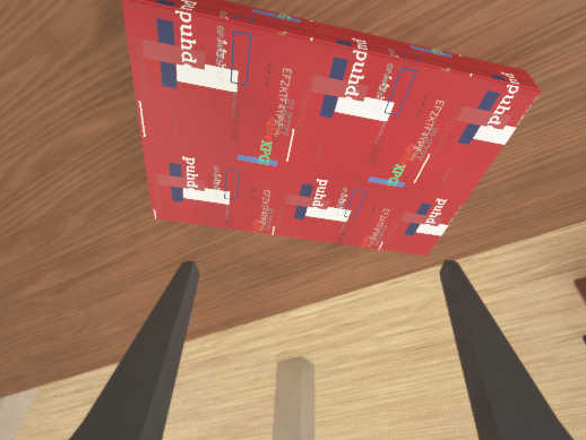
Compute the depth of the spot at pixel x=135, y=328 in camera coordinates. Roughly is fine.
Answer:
Estimated at 0.48m.
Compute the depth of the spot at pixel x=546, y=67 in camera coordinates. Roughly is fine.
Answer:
Estimated at 0.22m.
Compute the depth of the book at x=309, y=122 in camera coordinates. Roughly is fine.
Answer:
Estimated at 0.23m.
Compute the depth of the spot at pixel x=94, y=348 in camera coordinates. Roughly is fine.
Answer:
Estimated at 0.52m.
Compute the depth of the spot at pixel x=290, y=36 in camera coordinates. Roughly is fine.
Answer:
Estimated at 0.19m.
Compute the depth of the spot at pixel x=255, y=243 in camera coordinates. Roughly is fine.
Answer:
Estimated at 0.35m.
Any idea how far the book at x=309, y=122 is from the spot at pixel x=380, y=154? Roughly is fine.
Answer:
Roughly 0.05m in a straight line.
